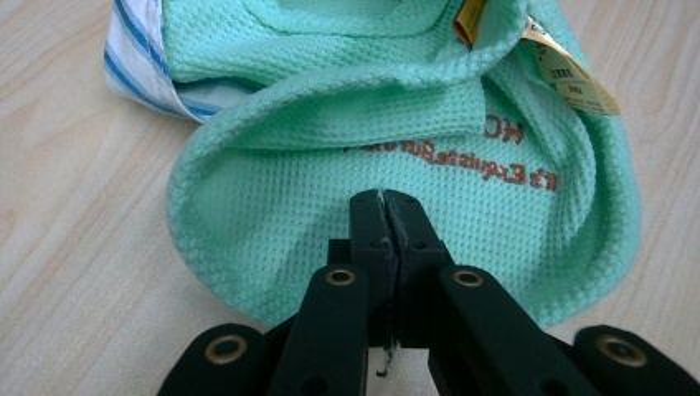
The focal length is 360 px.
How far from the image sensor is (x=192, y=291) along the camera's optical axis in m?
0.10

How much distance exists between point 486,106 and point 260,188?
0.232 feet

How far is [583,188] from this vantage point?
101 mm

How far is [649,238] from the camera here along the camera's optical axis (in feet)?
0.41

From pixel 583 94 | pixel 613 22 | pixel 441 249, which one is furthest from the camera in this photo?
pixel 613 22

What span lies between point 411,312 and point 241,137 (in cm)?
5.8

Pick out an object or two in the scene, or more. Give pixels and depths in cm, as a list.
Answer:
- green cloth (397, 106): 9.6 cm

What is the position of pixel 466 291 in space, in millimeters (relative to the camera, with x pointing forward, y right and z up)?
(66, 21, -17)

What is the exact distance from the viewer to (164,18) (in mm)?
91

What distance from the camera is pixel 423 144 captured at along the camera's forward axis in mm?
101

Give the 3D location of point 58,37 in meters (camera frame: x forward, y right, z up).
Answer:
(0.126, -0.103, 0.057)

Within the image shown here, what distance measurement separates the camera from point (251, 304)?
0.09 m

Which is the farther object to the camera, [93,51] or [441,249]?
[93,51]

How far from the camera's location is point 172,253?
0.11 meters

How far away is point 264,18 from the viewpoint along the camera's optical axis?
10.3 centimetres

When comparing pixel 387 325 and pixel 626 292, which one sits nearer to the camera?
pixel 387 325

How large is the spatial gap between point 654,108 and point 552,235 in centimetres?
8.7

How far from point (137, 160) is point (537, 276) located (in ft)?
0.41
